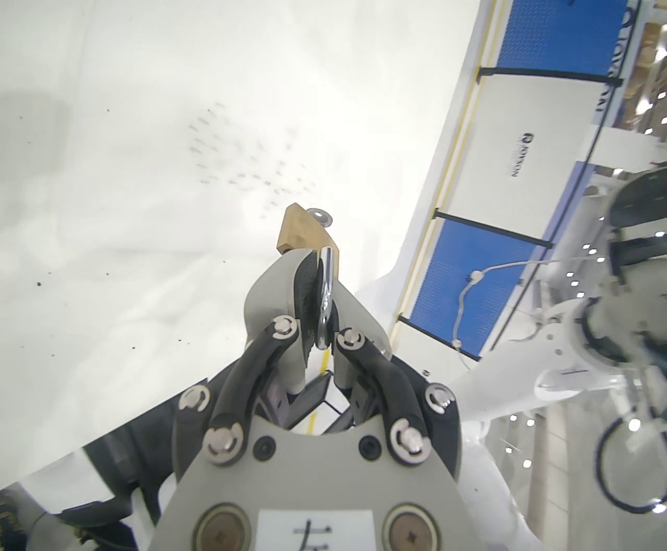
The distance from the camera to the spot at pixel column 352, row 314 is 0.11m.
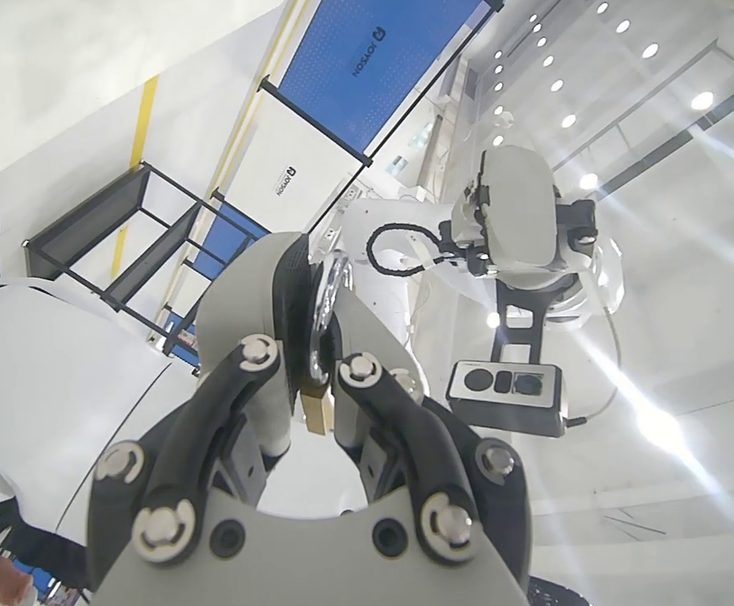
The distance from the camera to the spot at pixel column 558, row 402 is 0.24m.
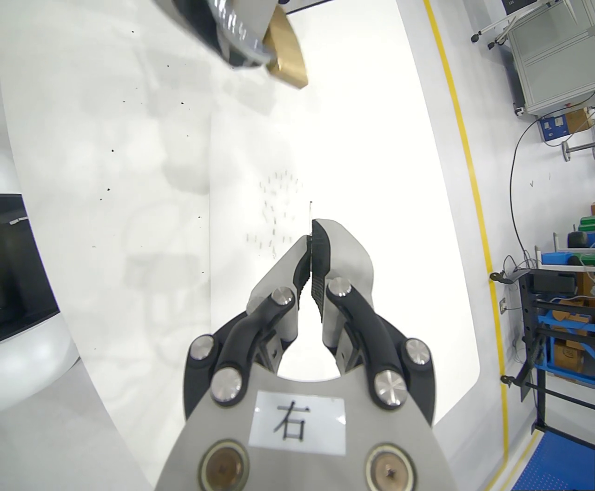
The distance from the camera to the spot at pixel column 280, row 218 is 0.28m.
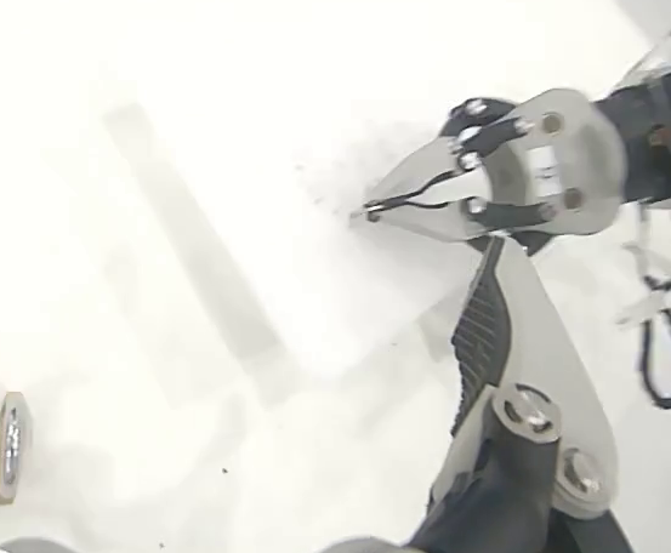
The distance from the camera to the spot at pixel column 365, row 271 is 0.38m.
